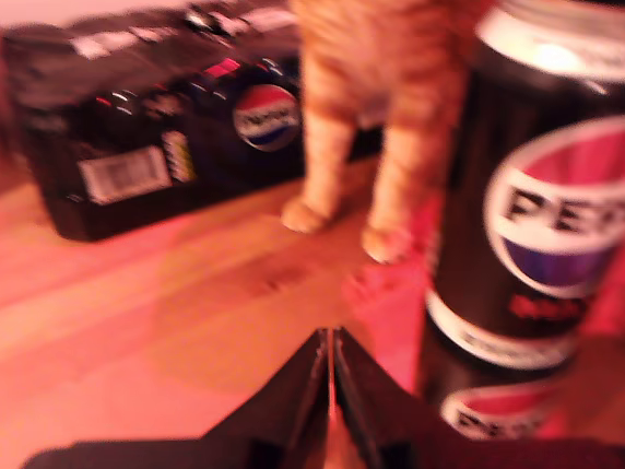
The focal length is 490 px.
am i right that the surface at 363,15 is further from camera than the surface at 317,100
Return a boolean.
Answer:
false
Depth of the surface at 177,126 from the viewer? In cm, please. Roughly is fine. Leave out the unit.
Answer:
41
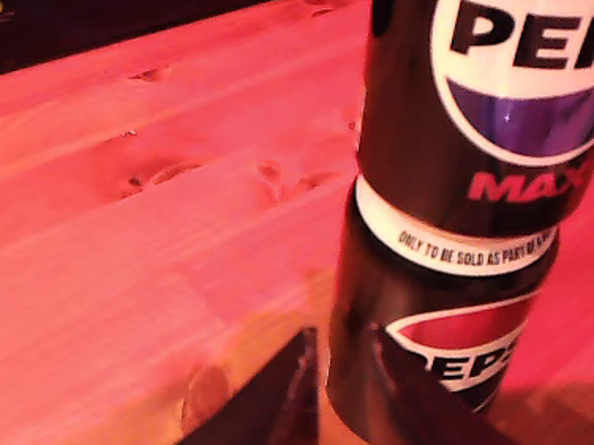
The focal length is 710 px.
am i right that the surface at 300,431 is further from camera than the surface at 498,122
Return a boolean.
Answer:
false
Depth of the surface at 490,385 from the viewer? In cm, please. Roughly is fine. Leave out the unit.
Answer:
23
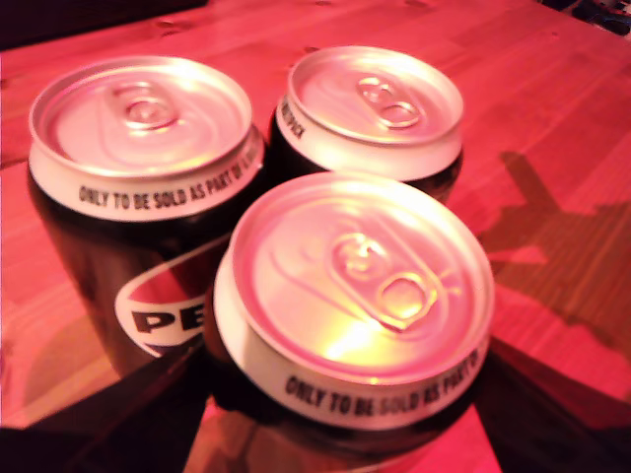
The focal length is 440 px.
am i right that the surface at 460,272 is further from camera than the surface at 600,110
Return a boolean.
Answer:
false
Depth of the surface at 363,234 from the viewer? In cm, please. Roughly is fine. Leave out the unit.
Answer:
9
